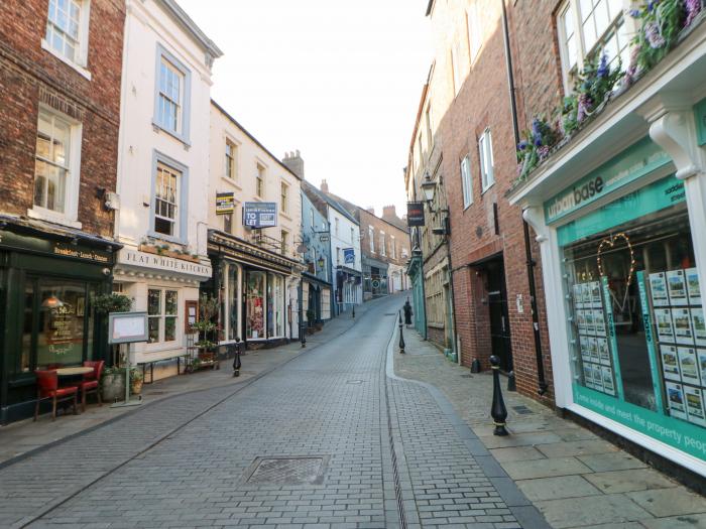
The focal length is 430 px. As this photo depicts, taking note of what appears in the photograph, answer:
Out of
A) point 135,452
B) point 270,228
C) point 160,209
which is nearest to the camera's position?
point 135,452

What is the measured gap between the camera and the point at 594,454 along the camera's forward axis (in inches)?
191

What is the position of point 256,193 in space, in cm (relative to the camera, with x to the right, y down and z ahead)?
(-442, -324, 1980)

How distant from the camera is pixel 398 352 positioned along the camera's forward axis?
16.5 metres

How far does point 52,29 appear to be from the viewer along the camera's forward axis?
9297mm

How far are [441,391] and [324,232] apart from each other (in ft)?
75.3

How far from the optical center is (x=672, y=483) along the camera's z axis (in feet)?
13.2

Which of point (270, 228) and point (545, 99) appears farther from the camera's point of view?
point (270, 228)

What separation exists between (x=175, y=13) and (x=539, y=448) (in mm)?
14859

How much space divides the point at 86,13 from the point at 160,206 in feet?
16.2

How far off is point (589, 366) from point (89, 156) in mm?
10838

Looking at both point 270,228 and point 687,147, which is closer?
point 687,147

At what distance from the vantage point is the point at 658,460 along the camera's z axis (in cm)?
430

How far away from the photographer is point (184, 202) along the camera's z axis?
44.2 feet

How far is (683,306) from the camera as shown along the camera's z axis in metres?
4.05

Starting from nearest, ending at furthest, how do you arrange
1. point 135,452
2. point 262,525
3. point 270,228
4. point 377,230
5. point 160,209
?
point 262,525 → point 135,452 → point 160,209 → point 270,228 → point 377,230

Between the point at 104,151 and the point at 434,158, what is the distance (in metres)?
10.8

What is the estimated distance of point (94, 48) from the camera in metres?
10.3

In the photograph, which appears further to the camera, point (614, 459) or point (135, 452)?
point (135, 452)

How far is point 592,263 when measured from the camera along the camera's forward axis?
5.62m

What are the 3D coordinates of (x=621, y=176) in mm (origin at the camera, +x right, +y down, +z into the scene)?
(2923, -954, 4691)

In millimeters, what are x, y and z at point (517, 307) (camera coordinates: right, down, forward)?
(3054, 803, 7988)

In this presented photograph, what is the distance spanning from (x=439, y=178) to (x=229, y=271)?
349 inches
